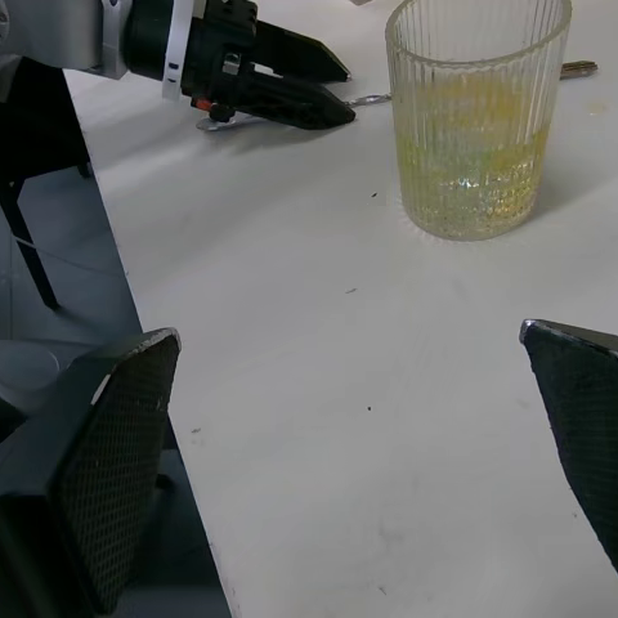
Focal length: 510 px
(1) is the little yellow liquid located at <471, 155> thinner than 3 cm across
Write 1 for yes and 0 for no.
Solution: 0
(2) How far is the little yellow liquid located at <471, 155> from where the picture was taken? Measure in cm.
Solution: Maybe 21 cm.
